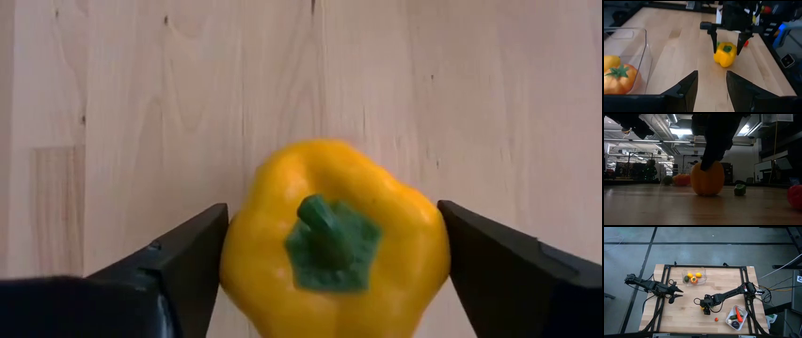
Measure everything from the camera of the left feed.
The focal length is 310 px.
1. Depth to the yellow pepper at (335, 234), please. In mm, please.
About 81 millimeters
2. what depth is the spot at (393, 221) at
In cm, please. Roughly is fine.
About 8 centimeters
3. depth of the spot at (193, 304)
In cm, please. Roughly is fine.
About 8 centimeters
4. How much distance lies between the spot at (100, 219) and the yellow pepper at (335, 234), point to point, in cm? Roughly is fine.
About 14 centimeters
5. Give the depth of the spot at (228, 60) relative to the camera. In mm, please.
About 162 millimeters
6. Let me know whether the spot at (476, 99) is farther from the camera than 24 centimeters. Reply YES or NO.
NO
